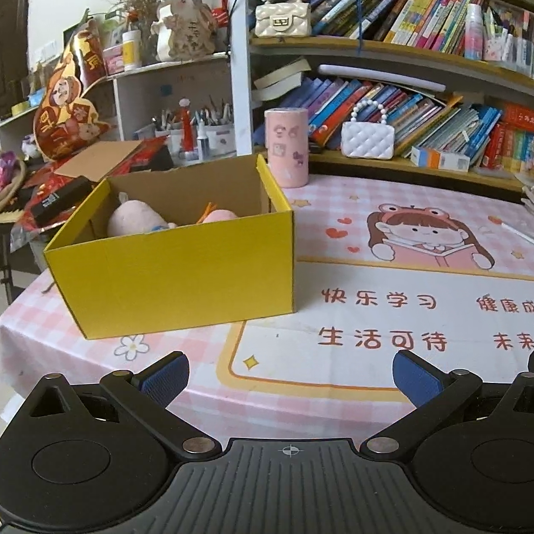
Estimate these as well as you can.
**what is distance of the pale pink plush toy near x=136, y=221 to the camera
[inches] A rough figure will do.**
14 inches.

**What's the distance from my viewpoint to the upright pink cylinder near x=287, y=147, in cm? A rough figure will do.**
58 centimeters.

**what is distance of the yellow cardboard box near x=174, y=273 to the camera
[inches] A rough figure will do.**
11 inches.

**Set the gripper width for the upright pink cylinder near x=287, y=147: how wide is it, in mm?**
84 millimeters.

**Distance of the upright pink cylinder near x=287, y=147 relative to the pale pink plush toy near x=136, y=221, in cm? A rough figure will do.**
34 centimeters.

